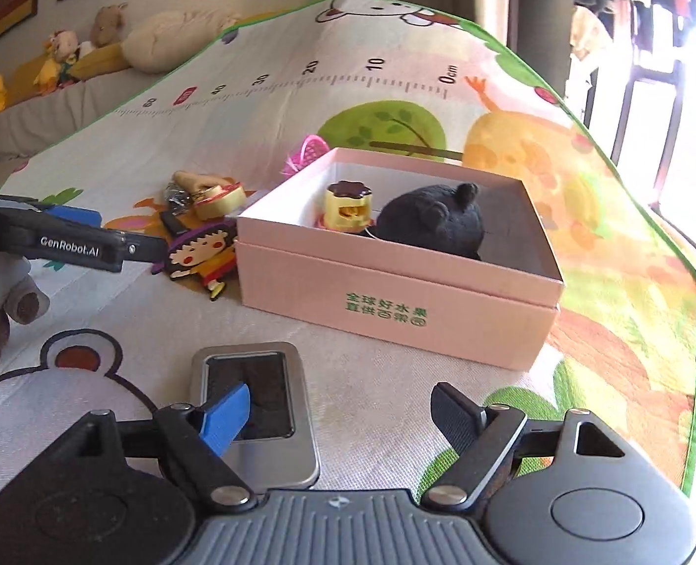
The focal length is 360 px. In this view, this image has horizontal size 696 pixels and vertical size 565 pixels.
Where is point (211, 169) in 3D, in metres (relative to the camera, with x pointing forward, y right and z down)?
(0.489, -0.196, -0.165)

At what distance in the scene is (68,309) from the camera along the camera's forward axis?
0.234 m

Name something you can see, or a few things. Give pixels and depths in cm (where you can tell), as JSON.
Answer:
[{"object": "witch-doll keychain", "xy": [198, 256], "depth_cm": 28.6}, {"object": "black plush", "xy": [432, 219], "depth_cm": 25.6}, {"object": "yellow cake charm", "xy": [219, 199], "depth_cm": 33.7}, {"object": "yellow pudding toy", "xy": [348, 207], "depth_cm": 33.2}, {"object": "silver tin", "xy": [254, 411]}, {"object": "pink cardboard box", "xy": [397, 283], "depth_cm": 20.5}]

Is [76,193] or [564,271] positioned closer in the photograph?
[564,271]

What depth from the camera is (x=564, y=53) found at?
0.775m

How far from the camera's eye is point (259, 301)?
0.246 meters

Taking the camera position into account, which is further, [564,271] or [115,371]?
[564,271]

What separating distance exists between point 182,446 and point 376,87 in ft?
1.583

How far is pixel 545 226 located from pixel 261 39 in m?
0.641

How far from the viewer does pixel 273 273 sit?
22.9cm

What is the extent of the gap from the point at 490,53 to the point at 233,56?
0.499m

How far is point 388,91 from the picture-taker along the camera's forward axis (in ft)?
1.437

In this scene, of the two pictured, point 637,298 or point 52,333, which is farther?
point 637,298

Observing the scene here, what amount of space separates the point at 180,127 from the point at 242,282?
0.469 meters

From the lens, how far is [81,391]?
6.84 inches

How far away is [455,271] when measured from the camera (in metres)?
0.191

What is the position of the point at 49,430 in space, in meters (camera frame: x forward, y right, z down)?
(0.146, -0.173, 0.083)

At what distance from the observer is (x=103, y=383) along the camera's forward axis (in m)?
0.182
